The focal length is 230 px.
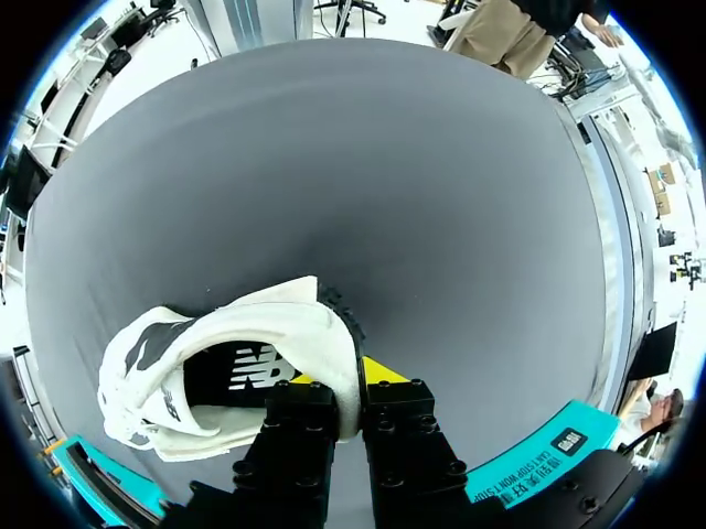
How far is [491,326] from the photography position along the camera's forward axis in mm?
213

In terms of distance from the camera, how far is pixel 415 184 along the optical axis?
21.1 cm

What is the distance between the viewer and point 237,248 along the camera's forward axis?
190 mm

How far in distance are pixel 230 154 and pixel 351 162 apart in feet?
0.410

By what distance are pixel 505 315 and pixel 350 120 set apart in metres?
0.271

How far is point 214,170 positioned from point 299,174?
9.2 centimetres

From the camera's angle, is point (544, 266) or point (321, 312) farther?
point (544, 266)

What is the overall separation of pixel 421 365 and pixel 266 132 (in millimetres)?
279

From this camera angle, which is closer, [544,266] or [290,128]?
[290,128]

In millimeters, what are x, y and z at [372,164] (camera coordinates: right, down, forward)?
(20, -101, 207)

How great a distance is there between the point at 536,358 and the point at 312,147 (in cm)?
37.1

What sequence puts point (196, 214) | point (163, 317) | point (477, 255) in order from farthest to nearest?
point (477, 255)
point (196, 214)
point (163, 317)

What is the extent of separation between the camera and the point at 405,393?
0.080m

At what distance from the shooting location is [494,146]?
0.228m

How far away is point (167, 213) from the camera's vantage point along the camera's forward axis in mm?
183

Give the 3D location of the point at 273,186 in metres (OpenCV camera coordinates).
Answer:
(-0.072, -0.077, 0.196)

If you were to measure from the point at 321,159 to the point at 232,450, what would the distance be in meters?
0.313

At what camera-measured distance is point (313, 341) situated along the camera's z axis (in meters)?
0.098

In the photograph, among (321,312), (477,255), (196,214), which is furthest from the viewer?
(477,255)

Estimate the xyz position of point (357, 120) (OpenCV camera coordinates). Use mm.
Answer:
(7, -158, 209)

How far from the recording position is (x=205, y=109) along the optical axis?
0.192 meters

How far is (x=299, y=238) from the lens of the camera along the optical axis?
19.6 cm
